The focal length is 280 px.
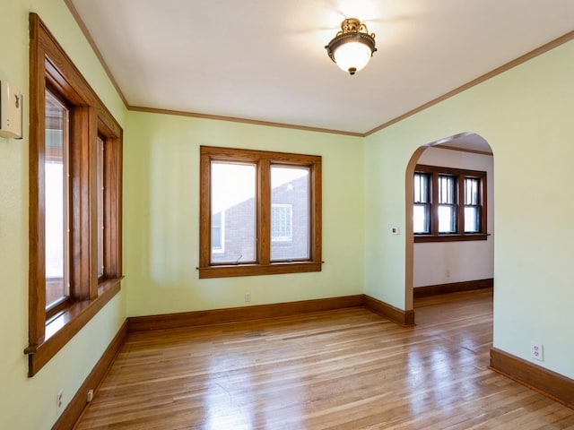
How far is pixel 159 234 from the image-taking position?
3510mm

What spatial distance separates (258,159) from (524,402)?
3.55 meters

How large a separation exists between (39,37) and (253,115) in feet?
8.03

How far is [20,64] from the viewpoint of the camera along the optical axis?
50.9 inches

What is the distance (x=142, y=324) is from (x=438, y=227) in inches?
193

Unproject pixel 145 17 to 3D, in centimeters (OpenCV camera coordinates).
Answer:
(-96, -134, 192)

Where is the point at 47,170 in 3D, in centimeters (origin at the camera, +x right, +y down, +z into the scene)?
(-159, -30, 189)

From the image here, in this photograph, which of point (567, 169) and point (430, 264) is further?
point (430, 264)

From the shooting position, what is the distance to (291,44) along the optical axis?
2.20m

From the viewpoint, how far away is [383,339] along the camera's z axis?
3252 millimetres

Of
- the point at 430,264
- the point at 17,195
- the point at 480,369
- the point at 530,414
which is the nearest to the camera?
the point at 17,195

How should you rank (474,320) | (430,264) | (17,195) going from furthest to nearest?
(430,264) → (474,320) → (17,195)

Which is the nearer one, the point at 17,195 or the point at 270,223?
the point at 17,195

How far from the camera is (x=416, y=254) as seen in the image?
4949 millimetres

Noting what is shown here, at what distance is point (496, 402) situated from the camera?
6.97ft

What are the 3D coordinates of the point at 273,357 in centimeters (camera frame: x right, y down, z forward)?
(-13, 142, 281)

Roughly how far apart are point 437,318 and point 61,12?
16.0 ft

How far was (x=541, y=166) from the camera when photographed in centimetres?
224

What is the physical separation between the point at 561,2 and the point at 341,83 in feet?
5.17

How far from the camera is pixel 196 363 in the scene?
2.70m

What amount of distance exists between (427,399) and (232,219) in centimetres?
285

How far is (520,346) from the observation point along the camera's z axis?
2.39m
